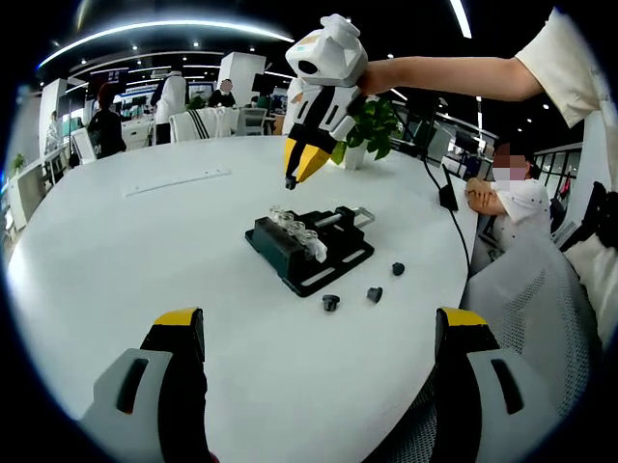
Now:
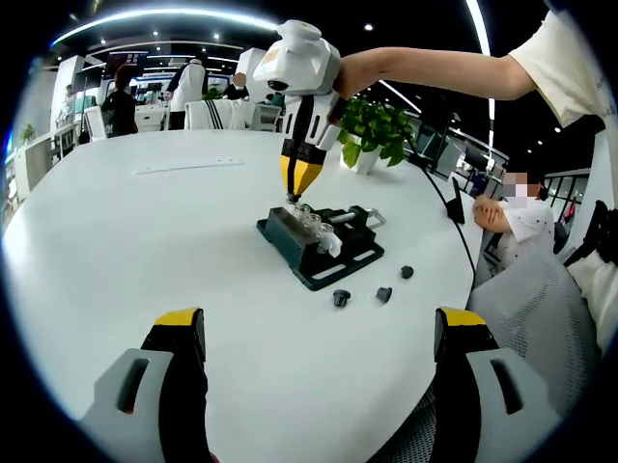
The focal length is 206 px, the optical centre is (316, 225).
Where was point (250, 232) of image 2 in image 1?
[239, 244]
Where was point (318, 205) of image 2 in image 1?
[305, 209]
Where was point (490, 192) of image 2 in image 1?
[483, 174]
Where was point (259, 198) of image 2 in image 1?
[246, 207]
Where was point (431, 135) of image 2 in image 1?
[418, 122]
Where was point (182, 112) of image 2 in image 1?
[168, 124]
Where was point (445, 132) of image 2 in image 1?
[433, 118]
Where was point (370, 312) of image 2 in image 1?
[361, 314]
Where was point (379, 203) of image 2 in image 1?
[368, 198]
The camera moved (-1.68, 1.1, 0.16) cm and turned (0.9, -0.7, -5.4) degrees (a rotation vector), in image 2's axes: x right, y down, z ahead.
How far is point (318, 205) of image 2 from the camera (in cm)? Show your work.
In image 1: (305, 209)
Lens distortion: small
Corrected for the turn = (305, 209) rotated by (-0.9, 0.7, 5.4) degrees = (309, 211)
Disparity in x = 309 - 318 = -9 px, too small to triangulate
Estimated depth: about 40.5 cm
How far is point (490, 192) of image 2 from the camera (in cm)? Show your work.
In image 1: (483, 174)
Lens distortion: too large to triangulate
Estimated depth: about 355.0 cm
